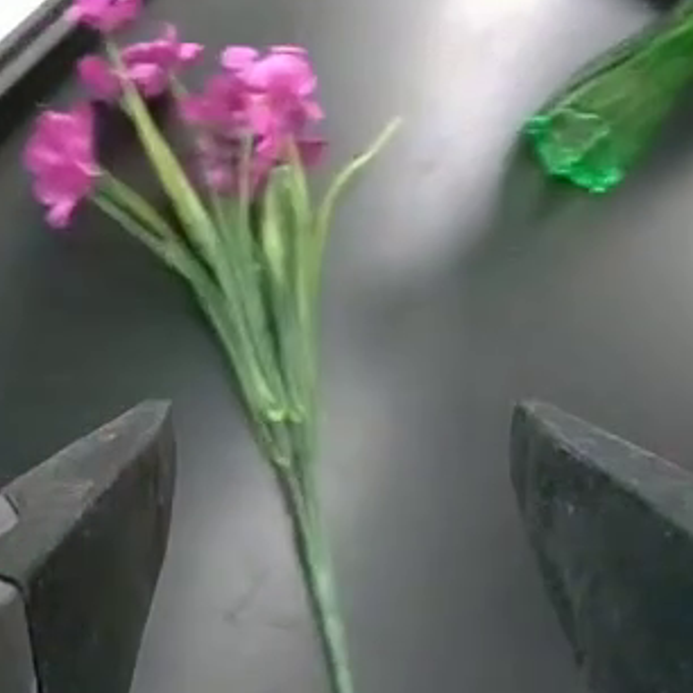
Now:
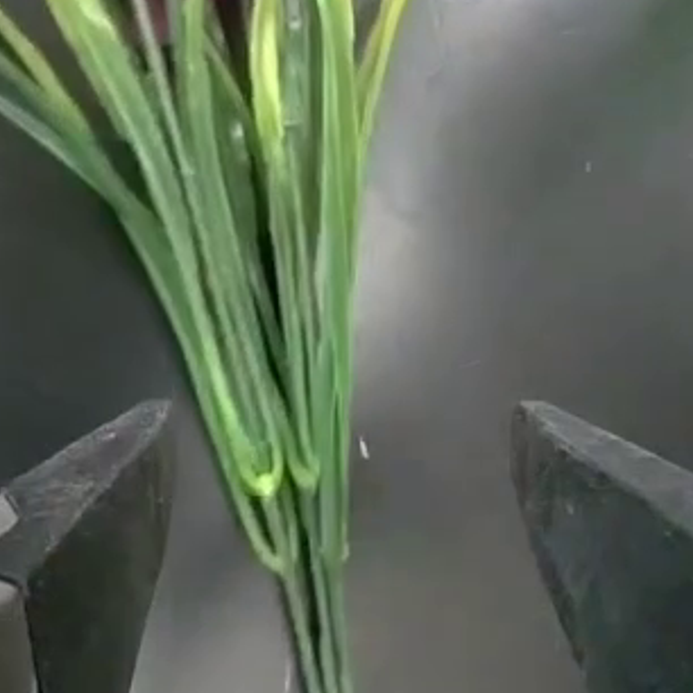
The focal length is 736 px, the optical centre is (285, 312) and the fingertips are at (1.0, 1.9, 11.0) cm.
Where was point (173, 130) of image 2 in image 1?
[231, 259]
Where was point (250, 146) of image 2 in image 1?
[263, 271]
